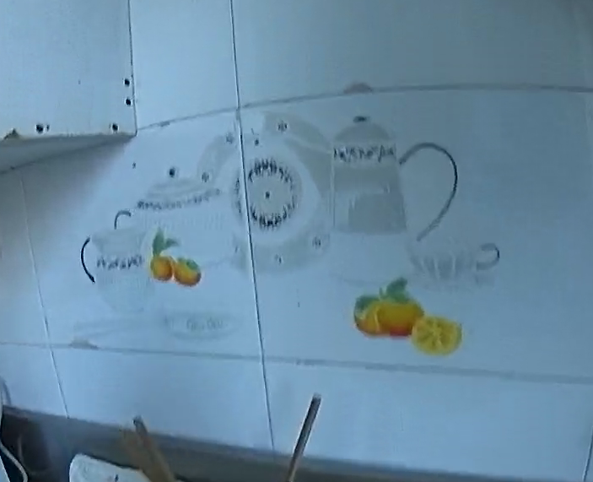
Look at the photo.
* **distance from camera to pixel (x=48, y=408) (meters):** 0.674
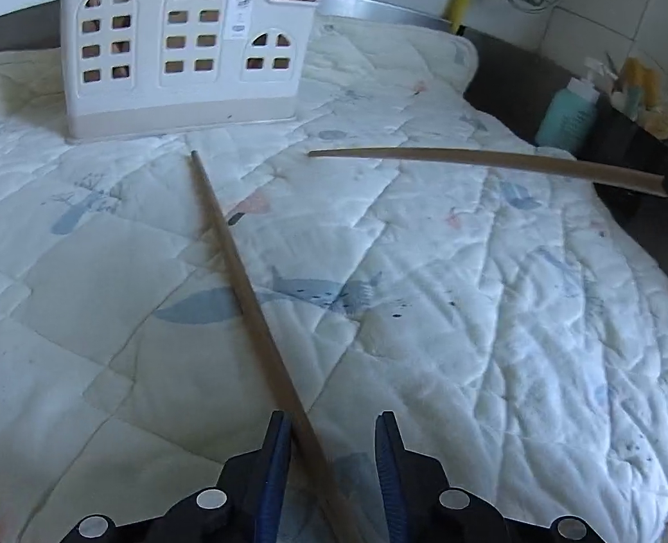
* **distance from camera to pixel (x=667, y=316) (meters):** 0.237
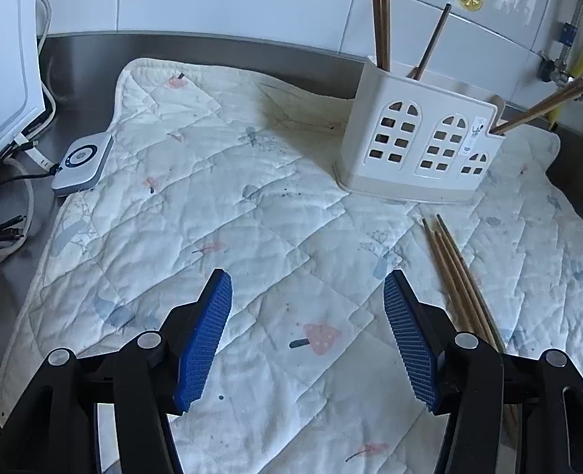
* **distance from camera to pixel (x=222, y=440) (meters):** 0.167
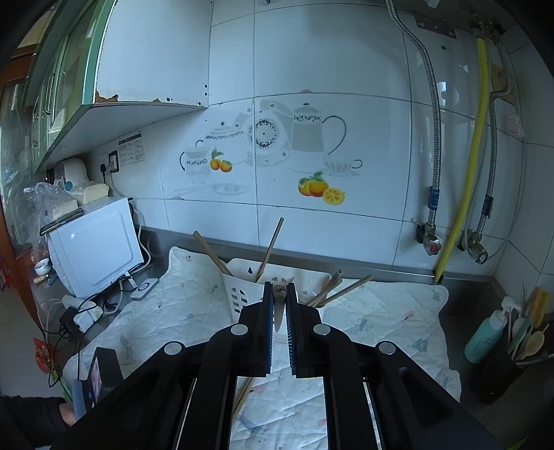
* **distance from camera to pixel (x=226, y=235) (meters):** 0.567
